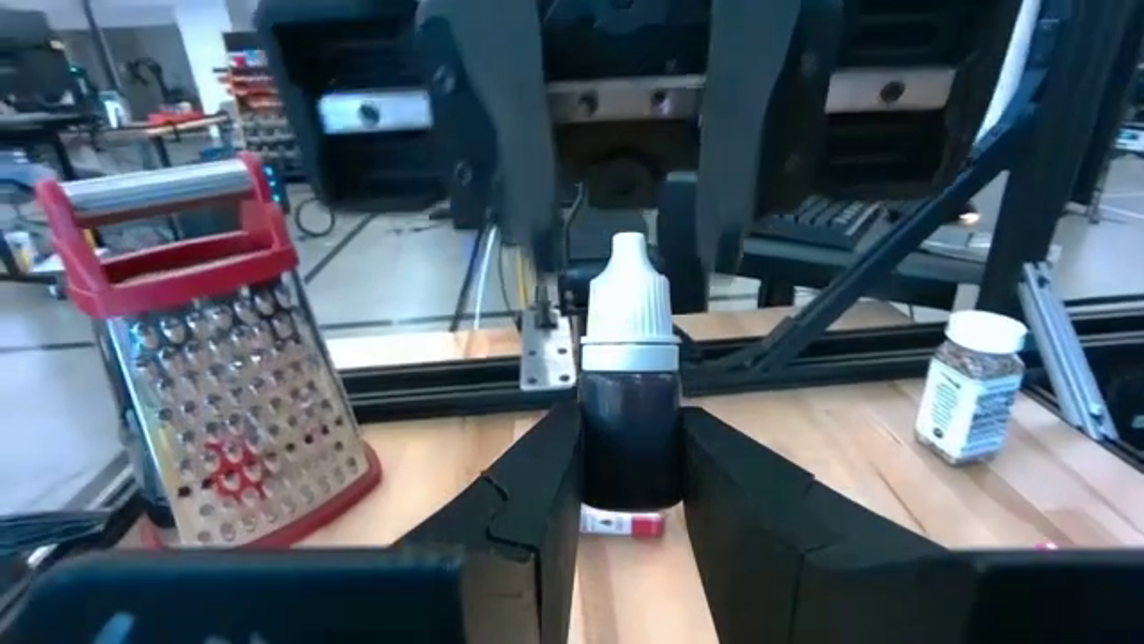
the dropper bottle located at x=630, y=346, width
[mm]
It's about 17 millimeters across.
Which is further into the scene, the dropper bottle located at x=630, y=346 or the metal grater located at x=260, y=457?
The metal grater sits farther back.
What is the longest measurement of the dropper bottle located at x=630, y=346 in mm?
around 49 millimeters
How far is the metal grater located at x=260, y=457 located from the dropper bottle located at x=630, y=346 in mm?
Around 354 millimeters.
